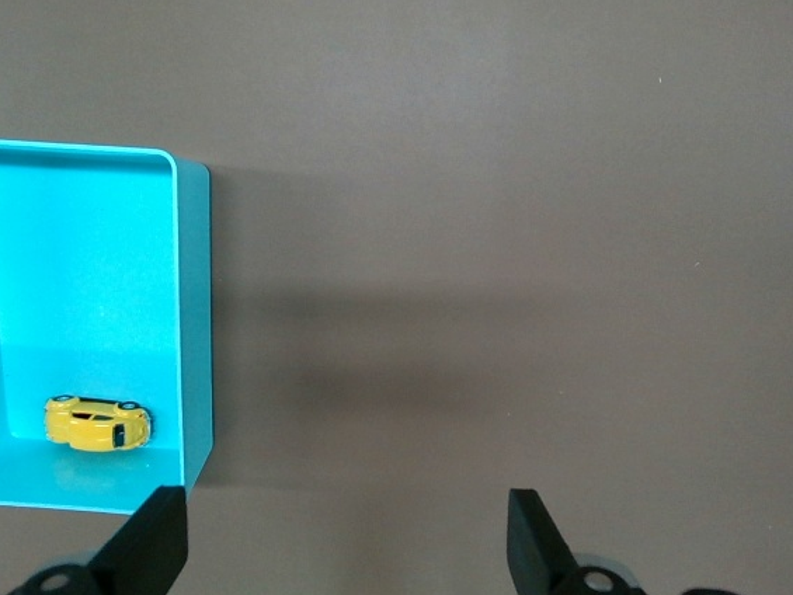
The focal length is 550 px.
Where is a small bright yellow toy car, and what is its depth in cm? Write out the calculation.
Position in the image: (94, 425)
Endpoints: (45, 419), (148, 430)
Size in pixels = √((148 − 45)² + (430 − 419)²) = 104 px
Actual size ≈ 10.1 cm
Depth = focal length × actual size ÷ size in pixels = 550 × 10.1 ÷ 104 = 53.4 cm
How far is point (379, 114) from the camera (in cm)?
49.9
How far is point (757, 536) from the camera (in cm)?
58.6
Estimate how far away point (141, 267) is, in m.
0.54
